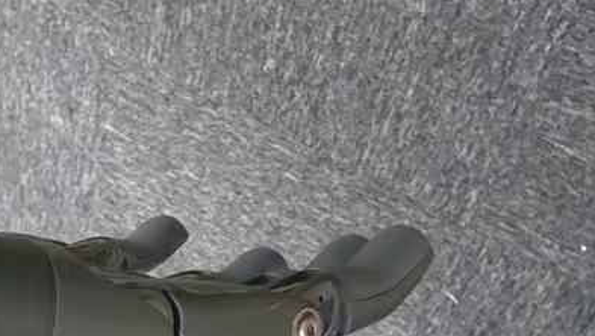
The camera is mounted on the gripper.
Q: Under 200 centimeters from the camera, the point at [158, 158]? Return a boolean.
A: true
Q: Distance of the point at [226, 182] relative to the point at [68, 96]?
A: 32.4 centimeters
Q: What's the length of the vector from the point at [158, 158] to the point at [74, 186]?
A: 22.8 centimeters
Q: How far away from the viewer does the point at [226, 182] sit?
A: 97.7 centimeters
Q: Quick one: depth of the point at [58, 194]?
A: 119.0 centimeters
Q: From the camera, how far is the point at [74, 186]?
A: 115.7 centimeters
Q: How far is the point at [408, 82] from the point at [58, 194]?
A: 72.3 centimeters
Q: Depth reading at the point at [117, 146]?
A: 106.1 centimeters
